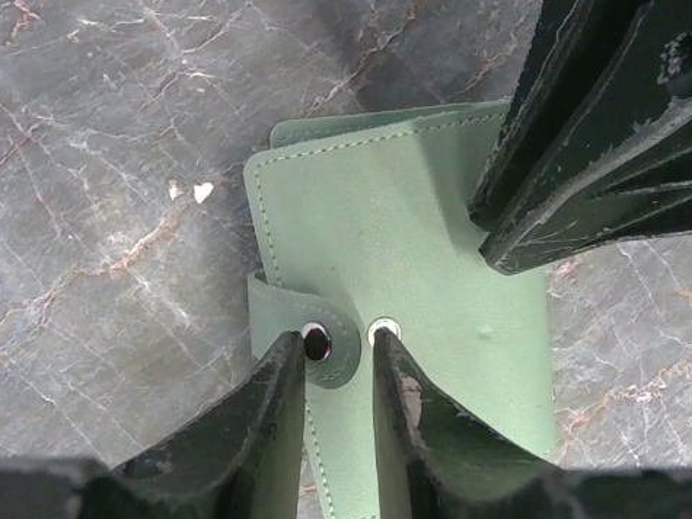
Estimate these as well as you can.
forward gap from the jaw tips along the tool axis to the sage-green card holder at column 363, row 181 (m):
0.035
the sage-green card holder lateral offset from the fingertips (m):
0.007 right
